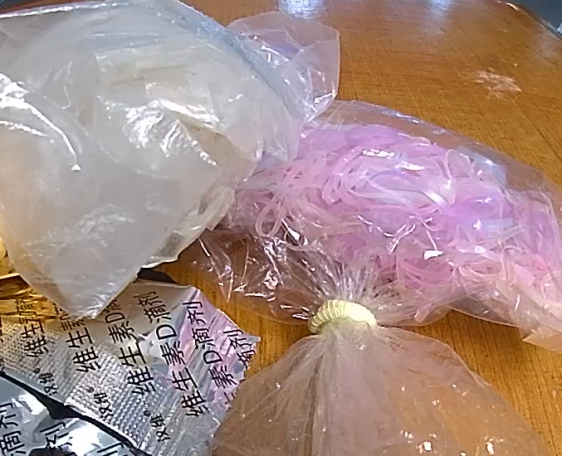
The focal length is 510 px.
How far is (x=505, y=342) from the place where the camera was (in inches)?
5.45

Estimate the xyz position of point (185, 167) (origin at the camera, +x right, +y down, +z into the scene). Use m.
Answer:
(-0.018, -0.012, 0.098)

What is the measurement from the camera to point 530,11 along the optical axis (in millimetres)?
486

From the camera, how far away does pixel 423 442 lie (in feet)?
0.283

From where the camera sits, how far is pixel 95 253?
0.093 metres

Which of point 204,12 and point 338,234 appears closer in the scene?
point 338,234

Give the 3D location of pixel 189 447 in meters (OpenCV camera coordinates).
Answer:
(-0.018, 0.043, 0.093)

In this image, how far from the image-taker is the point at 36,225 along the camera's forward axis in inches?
3.43

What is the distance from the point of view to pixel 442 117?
240mm

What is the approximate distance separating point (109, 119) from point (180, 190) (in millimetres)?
20

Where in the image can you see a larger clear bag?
(108,141)

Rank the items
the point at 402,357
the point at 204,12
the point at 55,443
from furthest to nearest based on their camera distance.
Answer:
the point at 204,12, the point at 402,357, the point at 55,443

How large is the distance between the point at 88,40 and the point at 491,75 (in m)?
0.269

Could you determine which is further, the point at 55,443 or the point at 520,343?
the point at 520,343

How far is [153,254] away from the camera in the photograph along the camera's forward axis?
0.098 metres

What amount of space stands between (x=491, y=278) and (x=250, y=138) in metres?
0.065

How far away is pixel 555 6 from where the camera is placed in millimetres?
2988

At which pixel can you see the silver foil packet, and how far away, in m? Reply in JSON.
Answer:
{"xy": [108, 407], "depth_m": 0.090}

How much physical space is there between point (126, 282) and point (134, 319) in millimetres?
16
